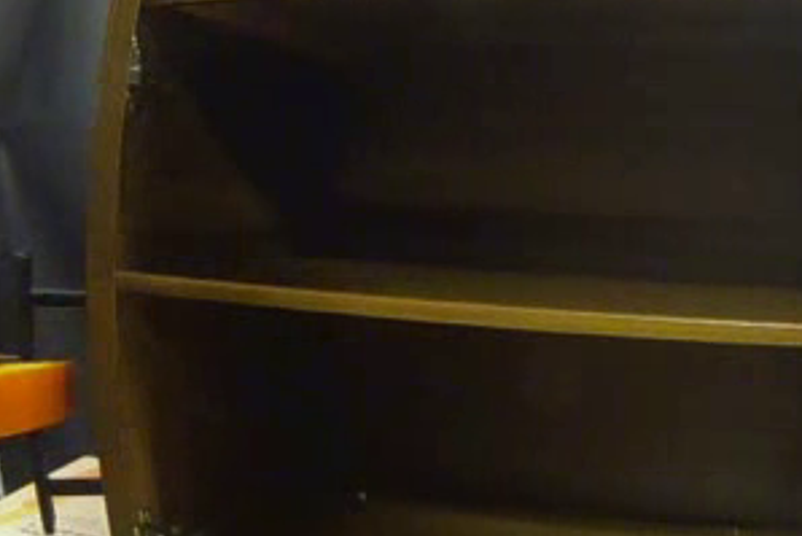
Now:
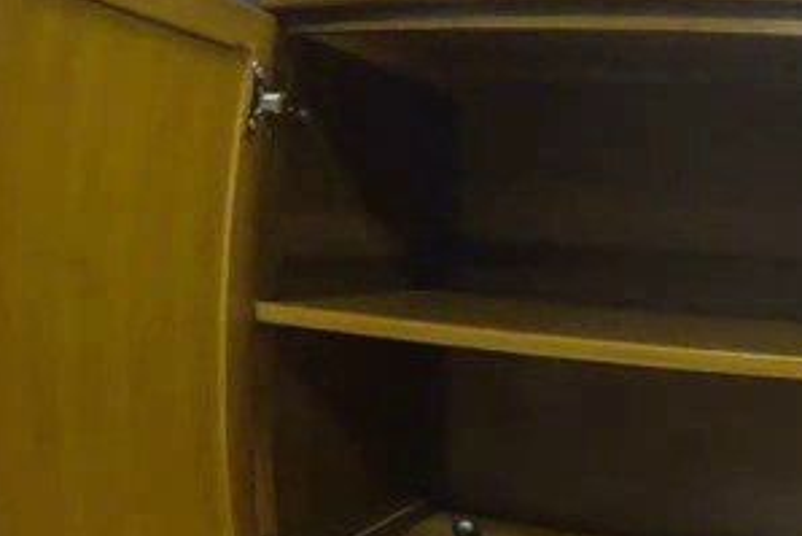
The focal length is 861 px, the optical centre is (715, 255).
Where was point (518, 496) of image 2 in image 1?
[409, 465]
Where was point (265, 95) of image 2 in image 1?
[133, 67]
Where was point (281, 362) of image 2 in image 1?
[155, 332]
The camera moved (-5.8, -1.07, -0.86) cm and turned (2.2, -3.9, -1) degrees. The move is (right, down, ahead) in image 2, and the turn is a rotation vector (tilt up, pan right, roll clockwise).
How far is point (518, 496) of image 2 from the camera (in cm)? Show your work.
Match in image 1: (409, 465)
Lens distortion: too large to triangulate
Depth ≈ 83.7 cm
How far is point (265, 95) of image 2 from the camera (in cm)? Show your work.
Match in image 1: (133, 67)
Lens distortion: too large to triangulate
Depth ≈ 51.7 cm
